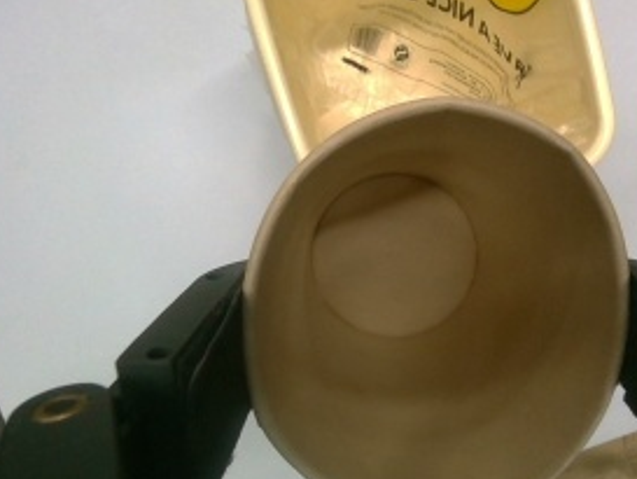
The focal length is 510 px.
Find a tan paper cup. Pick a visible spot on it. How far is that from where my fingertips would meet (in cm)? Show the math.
Where the fingertips would meet: at (430, 293), depth ≈ 11.4 cm
Tan paper cup: at (437, 283), depth ≈ 16.2 cm
Forward = object depth - fingertip depth = 16.2 - 11.4 = 4.8 cm
Right of the fingertips ≈ 0.6 cm
Down from the fingertips ≈ 0.0 cm
Distance = √(forward² + right² + down²) = √(4.8² + 0.6² + 0.0²) = 4.8 cm
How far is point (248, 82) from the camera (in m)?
0.362
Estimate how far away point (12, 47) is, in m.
0.338
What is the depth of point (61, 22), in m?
0.340
